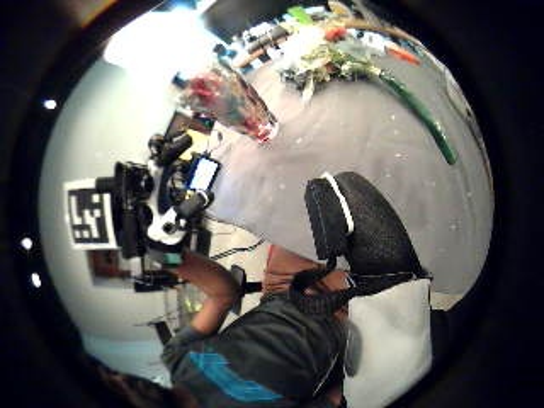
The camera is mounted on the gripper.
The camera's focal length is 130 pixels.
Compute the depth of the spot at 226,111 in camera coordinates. 6.6 in.
